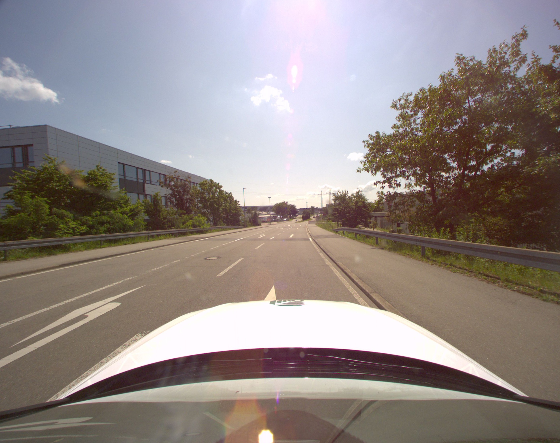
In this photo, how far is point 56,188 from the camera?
11.7 m

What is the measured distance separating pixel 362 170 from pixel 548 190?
7401mm

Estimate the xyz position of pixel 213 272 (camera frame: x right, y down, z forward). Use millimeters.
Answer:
(-2091, 1542, 6240)

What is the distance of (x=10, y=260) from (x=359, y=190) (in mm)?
39049

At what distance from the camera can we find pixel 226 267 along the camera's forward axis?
22.8 ft

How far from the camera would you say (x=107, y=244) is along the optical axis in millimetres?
12581

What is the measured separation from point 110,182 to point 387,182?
18237 millimetres

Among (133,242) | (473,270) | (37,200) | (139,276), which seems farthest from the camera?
(133,242)

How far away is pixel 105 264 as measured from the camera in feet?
25.7

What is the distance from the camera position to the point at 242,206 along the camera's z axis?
1709 inches

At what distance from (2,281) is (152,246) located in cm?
674

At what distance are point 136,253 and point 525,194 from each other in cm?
1555

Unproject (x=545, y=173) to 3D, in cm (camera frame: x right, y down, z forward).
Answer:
(623, -110, 499)

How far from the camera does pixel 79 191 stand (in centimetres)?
1265

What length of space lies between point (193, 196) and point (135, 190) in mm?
15355

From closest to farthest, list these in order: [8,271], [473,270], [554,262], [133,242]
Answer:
1. [554,262]
2. [473,270]
3. [8,271]
4. [133,242]

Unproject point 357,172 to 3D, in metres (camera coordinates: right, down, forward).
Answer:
(4.46, -2.87, 12.78)

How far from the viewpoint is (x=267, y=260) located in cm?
814

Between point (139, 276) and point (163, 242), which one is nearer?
point (139, 276)

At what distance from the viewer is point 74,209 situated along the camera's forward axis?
13545 millimetres

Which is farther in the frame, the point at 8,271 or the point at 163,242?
the point at 163,242

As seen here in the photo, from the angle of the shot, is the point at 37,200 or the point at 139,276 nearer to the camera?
the point at 139,276

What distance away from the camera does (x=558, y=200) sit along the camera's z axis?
6.18 m
